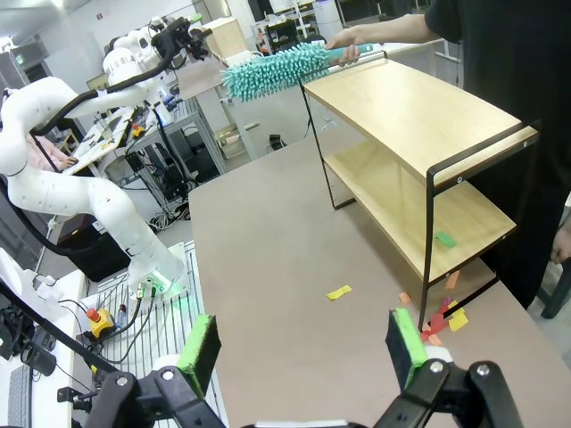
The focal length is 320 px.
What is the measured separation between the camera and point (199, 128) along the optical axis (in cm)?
221.7

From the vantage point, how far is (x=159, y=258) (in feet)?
3.12

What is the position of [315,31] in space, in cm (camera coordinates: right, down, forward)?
(51.5, -307.9, 458.7)

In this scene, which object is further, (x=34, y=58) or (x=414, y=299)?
(x=34, y=58)

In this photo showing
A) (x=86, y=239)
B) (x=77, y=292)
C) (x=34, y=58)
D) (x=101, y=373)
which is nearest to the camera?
(x=101, y=373)

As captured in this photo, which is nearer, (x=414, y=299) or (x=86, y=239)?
(x=414, y=299)

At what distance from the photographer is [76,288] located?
0.98 m

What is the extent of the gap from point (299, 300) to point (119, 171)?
7.582ft

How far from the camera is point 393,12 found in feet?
12.75

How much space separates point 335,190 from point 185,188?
5.930 ft

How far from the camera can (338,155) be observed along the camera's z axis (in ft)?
2.35

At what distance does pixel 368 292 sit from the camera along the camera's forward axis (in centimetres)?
63.1

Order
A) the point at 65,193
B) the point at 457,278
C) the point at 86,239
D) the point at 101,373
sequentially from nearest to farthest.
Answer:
the point at 457,278 → the point at 65,193 → the point at 101,373 → the point at 86,239

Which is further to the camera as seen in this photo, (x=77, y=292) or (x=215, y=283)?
(x=77, y=292)

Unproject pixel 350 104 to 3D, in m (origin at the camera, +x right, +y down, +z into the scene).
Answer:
(0.107, -0.188, 0.489)

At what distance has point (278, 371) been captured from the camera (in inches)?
22.36

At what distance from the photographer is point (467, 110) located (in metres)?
0.39

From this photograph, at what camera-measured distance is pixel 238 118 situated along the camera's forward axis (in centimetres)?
232.2

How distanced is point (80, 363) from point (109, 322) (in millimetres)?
182

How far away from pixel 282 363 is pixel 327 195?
47.2 centimetres

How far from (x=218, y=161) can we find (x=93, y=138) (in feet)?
4.04

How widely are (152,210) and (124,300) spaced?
160.8cm

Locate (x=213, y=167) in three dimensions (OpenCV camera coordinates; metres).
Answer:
(-0.559, -0.431, 2.507)
